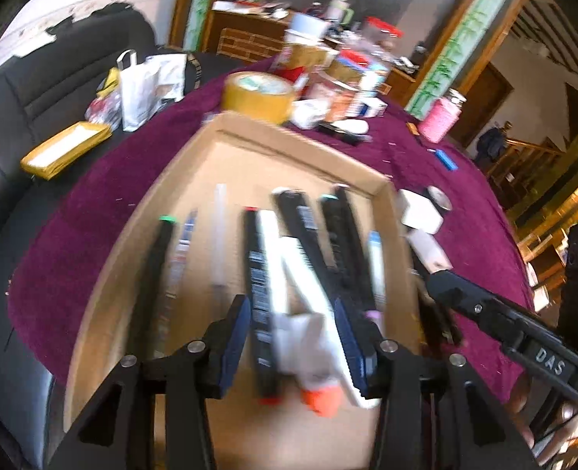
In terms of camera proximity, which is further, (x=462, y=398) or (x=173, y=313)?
(x=173, y=313)

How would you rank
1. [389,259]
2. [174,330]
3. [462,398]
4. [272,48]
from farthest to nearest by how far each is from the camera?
[272,48], [389,259], [174,330], [462,398]

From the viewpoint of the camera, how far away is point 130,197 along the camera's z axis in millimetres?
184

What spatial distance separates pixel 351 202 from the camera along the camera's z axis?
0.875ft

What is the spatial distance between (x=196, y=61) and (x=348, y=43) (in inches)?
35.84

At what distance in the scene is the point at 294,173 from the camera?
0.257m

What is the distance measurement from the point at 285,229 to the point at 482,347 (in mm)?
319

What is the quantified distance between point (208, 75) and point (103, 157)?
100.3cm

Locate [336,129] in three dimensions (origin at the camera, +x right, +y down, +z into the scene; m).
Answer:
(0.078, -0.174, 0.356)

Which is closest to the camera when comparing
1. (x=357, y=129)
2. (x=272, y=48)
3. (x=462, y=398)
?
(x=462, y=398)

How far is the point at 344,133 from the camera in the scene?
0.355m

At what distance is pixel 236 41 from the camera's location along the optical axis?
988 millimetres

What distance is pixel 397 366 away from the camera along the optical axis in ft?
0.206

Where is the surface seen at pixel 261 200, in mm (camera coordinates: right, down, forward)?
(-26, -32, 220)

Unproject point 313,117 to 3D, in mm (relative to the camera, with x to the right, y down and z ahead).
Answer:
(37, -182, 334)

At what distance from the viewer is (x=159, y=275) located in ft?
0.464

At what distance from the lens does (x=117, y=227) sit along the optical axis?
0.541 ft

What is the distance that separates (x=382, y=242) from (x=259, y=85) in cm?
30.1

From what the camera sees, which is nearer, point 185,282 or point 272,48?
point 185,282

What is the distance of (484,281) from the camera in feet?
0.993

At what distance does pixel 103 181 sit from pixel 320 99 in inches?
13.25

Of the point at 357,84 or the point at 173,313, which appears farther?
the point at 357,84

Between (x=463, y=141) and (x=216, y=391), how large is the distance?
5637 mm
